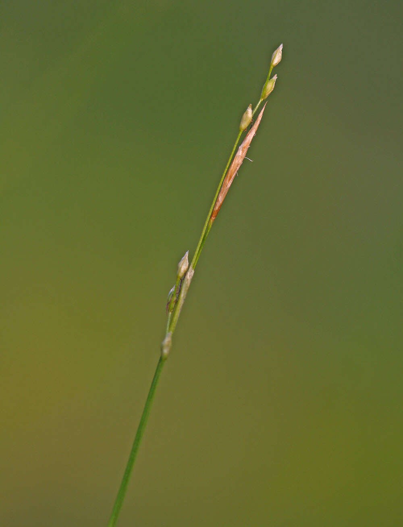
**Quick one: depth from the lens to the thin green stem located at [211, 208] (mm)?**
57

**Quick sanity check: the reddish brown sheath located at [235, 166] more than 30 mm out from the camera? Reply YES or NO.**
YES

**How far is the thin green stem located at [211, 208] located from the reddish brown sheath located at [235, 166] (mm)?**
4

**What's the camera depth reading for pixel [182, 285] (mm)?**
55

